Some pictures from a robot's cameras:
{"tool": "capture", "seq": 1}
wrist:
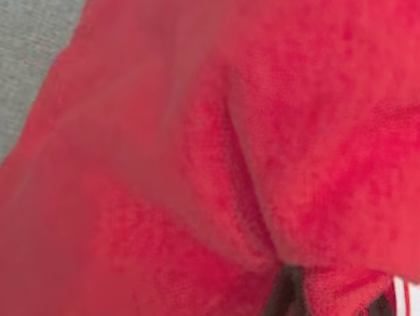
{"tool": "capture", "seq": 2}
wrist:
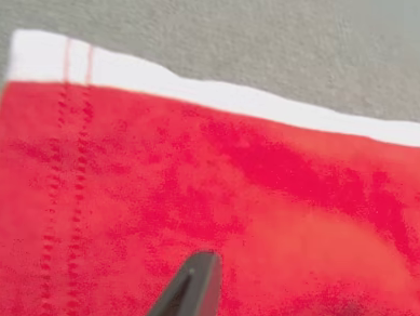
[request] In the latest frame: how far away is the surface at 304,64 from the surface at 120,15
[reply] About 87 millimeters.
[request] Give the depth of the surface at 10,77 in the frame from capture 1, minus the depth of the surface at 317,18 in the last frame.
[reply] -96 millimeters.
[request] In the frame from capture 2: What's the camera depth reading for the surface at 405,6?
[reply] About 608 millimeters.
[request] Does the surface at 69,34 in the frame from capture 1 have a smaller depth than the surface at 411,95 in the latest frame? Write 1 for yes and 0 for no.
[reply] 1
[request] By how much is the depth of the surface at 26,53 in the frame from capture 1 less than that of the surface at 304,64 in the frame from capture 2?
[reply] 66 millimeters.
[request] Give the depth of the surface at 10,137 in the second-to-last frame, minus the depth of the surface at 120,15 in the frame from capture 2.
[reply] -53 millimeters.
